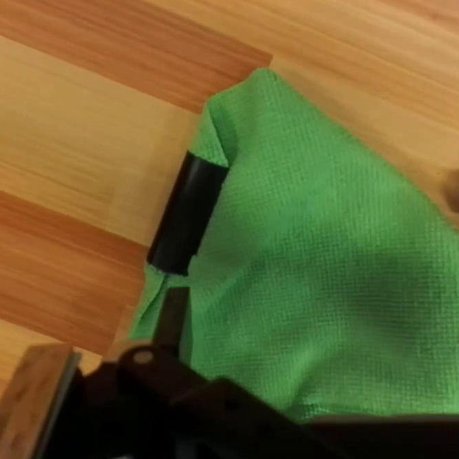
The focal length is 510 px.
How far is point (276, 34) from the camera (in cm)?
21.3
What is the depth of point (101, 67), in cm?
22.4
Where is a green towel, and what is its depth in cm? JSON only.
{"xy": [335, 268], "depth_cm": 20.7}
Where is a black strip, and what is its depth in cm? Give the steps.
Location: (190, 201)
Opposite edges: (165, 271), (207, 161)
Size in pixels = √((207 - 165)² + (271 - 161)²) = 118 px
Actual size ≈ 5.0 cm
Depth = focal length · actual size / size in pixels = 510 · 5.0 / 118 = 21.6 cm
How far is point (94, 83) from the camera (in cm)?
22.7
